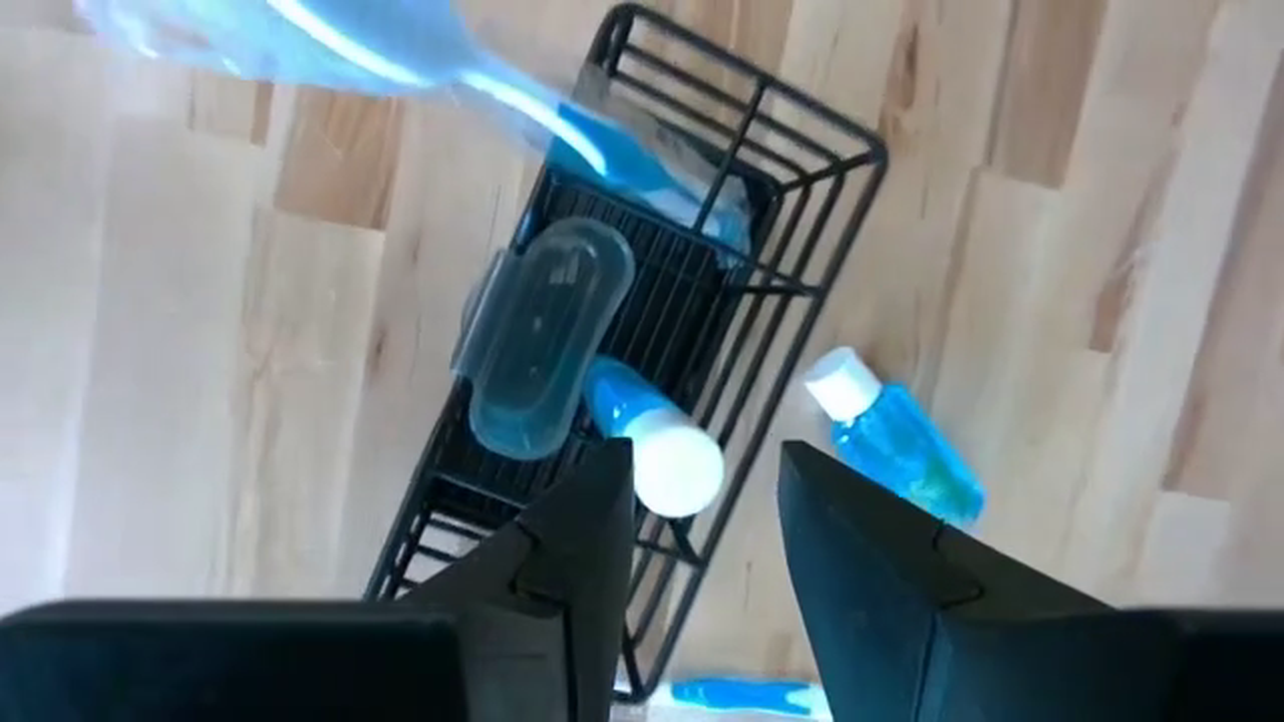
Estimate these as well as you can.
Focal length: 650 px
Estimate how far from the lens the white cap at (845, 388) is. Approx. 25.1 centimeters
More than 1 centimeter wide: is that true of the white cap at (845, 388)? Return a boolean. True
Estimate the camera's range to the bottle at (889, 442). Approx. 25.6 centimeters
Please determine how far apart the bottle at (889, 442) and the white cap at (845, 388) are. Approx. 2.9 centimeters
